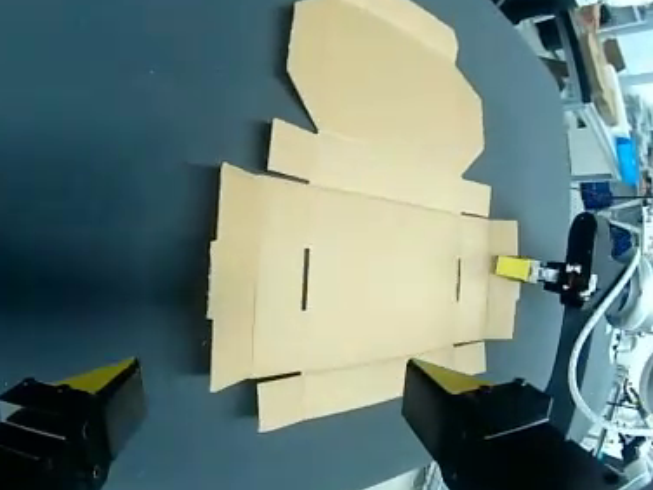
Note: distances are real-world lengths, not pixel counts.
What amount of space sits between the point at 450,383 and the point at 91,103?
0.751 feet

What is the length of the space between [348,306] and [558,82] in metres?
2.051

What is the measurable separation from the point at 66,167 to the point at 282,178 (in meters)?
0.145

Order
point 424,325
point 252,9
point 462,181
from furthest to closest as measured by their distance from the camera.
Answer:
point 462,181 > point 424,325 > point 252,9

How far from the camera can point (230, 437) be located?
233 millimetres

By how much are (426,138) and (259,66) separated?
18.4 cm

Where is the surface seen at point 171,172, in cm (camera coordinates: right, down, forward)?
(-9.4, -4.5, 20.7)

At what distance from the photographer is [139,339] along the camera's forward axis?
0.643 feet

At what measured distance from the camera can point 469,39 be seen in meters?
0.424

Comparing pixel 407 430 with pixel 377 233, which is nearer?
pixel 377 233

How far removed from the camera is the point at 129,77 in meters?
0.186

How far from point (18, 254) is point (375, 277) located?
26.2cm

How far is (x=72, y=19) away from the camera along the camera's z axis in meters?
0.158

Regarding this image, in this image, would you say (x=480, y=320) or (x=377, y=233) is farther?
(x=480, y=320)

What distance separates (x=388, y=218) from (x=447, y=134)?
138 millimetres

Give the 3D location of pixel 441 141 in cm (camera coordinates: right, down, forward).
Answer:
(12.5, -10.8, 36.4)

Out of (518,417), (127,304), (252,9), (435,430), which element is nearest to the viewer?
(518,417)

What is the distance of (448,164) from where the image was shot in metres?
0.369

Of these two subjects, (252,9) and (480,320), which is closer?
(252,9)

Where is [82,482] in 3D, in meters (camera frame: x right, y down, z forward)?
(-0.052, 0.054, 0.055)

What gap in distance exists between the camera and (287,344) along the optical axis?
0.837 ft

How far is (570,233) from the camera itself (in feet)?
1.315

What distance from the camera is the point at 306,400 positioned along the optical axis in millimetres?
268
